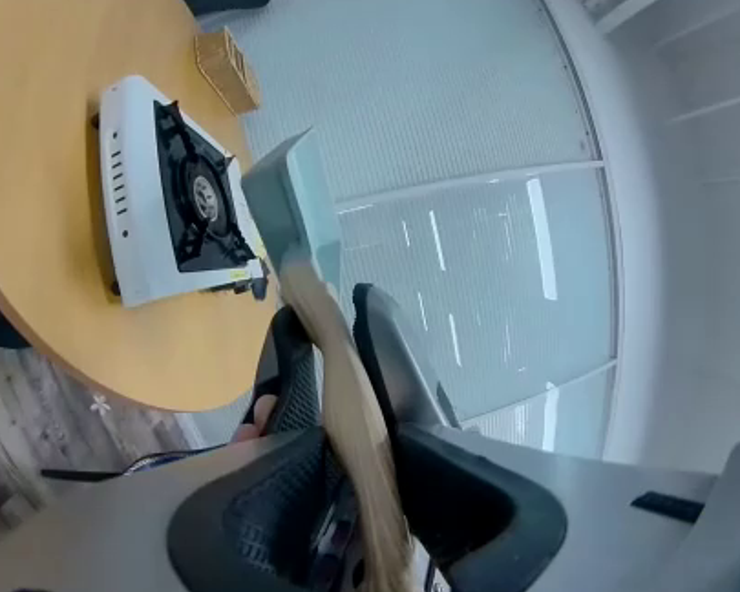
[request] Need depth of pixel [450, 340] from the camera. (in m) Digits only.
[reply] 1.14
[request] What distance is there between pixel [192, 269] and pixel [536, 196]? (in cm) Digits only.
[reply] 129
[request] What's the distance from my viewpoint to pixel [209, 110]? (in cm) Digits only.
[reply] 55
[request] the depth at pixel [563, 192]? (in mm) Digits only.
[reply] 1087
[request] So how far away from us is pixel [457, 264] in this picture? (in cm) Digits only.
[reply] 109
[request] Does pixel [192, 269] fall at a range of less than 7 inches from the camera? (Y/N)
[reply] N
